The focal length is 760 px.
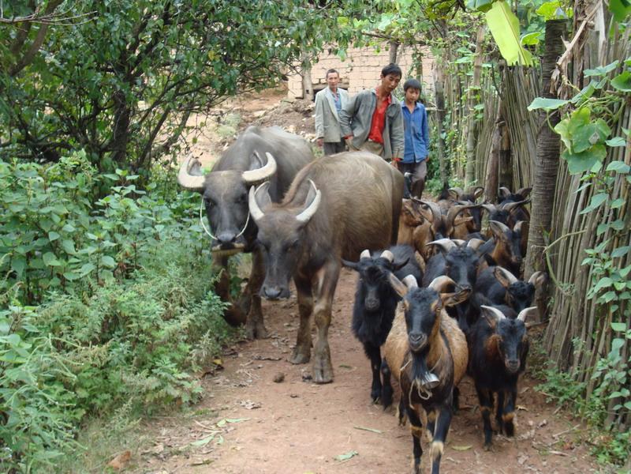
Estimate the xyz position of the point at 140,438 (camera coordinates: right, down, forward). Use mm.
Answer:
(-1458, 1674, 6344)

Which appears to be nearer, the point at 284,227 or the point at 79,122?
the point at 284,227

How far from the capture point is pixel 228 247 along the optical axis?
8359mm

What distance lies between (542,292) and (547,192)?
102 centimetres

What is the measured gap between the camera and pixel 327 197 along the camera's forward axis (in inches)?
331

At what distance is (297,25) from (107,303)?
423cm

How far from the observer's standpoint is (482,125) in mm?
12148

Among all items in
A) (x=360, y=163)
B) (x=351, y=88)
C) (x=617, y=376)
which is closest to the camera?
(x=617, y=376)

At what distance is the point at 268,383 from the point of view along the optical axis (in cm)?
784

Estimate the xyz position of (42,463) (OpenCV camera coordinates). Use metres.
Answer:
(-1.95, 1.61, 5.45)

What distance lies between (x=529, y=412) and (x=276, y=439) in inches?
91.7

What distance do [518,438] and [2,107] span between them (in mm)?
5582

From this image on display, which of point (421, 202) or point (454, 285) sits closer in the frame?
point (454, 285)

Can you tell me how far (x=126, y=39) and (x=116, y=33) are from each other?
54cm

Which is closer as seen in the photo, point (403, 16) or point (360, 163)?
point (360, 163)

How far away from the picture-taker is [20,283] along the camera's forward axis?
6.23 meters

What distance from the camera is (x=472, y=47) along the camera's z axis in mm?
13852

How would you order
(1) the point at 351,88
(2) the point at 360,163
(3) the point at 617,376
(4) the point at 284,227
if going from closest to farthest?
1. (3) the point at 617,376
2. (4) the point at 284,227
3. (2) the point at 360,163
4. (1) the point at 351,88

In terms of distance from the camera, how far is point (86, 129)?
32.8ft

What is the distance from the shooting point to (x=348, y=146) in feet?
40.0

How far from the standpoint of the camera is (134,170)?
34.4ft

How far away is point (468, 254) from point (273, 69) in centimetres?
471

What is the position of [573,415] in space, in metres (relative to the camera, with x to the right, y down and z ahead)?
(2.24, 1.55, 6.64)
